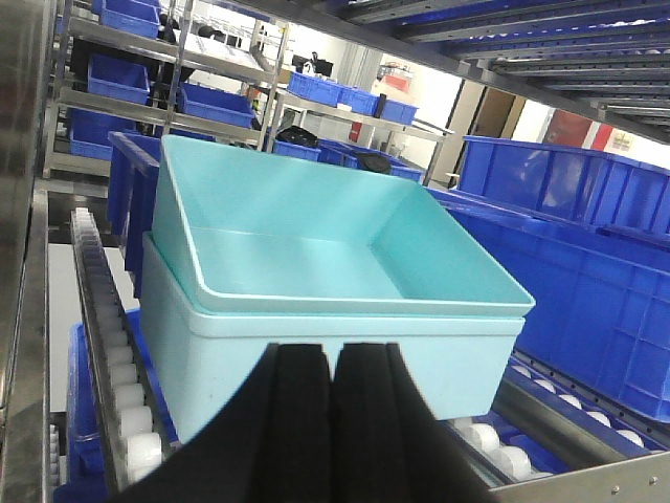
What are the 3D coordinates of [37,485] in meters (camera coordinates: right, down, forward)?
(-0.163, 0.147, 0.296)

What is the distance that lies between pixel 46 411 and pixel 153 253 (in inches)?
5.76

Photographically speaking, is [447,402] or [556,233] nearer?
[447,402]

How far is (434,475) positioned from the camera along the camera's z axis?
0.252 ft

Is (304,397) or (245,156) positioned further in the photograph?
(245,156)

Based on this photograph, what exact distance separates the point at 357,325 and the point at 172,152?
27.1cm

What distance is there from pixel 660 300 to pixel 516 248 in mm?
196

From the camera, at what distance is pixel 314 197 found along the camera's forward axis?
1.957 feet

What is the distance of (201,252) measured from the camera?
541mm

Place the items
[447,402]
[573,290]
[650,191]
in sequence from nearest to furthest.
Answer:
[447,402] < [573,290] < [650,191]

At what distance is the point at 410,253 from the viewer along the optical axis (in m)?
0.625

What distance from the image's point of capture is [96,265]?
69.5 cm

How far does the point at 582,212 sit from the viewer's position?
40.12 inches

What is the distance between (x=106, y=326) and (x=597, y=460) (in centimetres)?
52.2

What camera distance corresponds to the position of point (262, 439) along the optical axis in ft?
0.278

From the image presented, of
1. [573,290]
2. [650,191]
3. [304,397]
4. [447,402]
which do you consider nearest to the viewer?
[304,397]

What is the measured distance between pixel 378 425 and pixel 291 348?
0.032 metres

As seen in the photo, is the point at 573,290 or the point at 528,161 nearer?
the point at 573,290

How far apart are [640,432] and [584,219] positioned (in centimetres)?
50.8

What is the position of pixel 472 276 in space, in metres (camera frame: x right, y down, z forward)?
(0.159, 0.050, 0.552)

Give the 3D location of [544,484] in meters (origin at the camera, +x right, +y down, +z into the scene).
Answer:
(0.167, 0.193, 0.392)

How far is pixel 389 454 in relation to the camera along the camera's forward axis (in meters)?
0.082

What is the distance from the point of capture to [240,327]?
35.2cm
